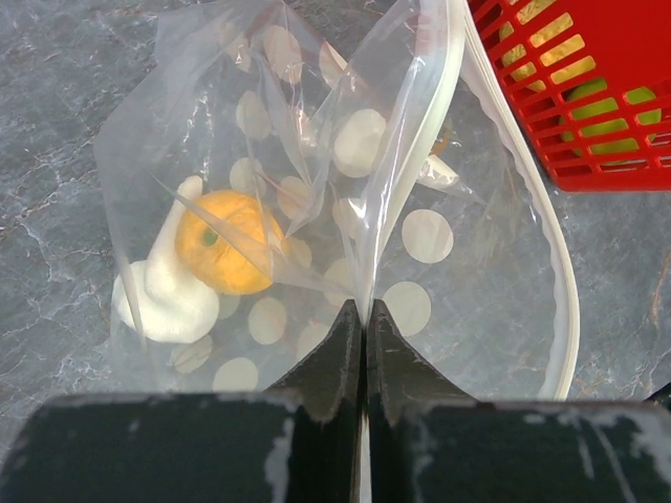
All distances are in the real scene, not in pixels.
Q: How far are the spot at pixel 432,348 and the spot at pixel 529,276 from each other? Round it.
A: ~11 centimeters
Q: Camera distance of the spot at pixel 232,222? Round it.
A: ~28 centimeters
Q: Tell me the distance between the spot at pixel 232,222 and the spot at pixel 90,153. Round it.
A: ~11 centimeters
Q: Depth estimate for the spot at pixel 432,348, please. Round it.
A: ~36 centimeters
Q: Compare the depth of the spot at pixel 24,351 and the spot at pixel 529,276; which is closer to the camera?
A: the spot at pixel 24,351
